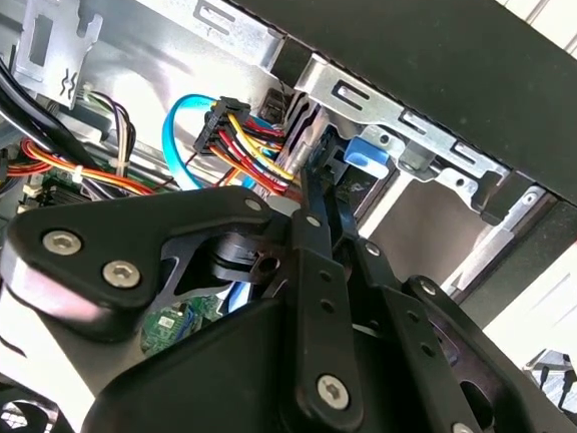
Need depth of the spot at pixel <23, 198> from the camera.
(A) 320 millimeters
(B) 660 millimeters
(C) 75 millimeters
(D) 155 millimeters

A

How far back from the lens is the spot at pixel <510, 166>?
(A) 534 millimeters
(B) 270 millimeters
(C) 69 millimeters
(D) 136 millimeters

D

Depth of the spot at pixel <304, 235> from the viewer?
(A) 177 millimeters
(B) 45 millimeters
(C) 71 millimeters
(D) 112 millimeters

D

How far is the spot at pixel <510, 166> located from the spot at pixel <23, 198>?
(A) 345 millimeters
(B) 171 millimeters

A

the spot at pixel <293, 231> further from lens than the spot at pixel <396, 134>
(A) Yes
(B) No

B

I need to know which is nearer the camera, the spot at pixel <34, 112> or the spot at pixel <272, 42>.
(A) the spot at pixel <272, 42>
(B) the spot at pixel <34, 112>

A

